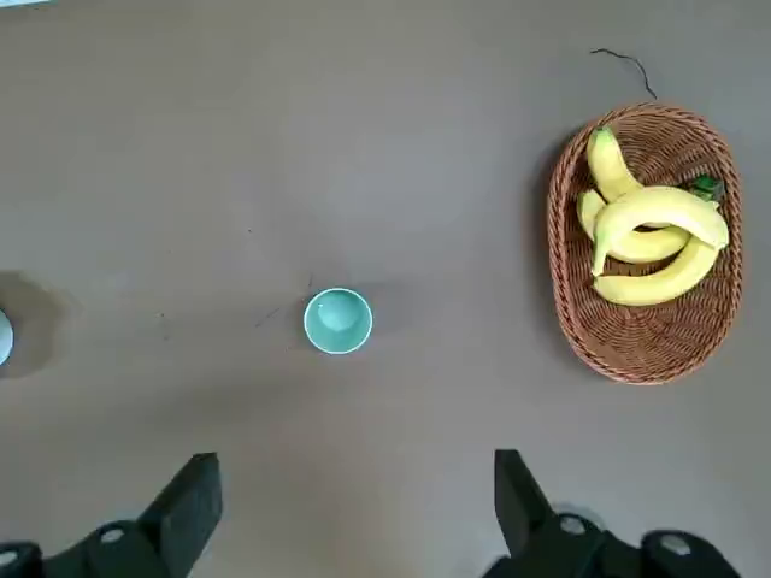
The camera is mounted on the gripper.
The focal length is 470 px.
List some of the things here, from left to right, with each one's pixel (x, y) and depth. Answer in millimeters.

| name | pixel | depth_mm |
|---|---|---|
| light blue round object | [6, 330] | 565 |
| light blue round object | [336, 320] | 607 |
| yellow banana | [613, 180] | 558 |
| yellow banana | [635, 247] | 589 |
| brown wicker basket | [664, 145] | 591 |
| yellow banana | [676, 206] | 545 |
| yellow banana | [696, 259] | 579 |

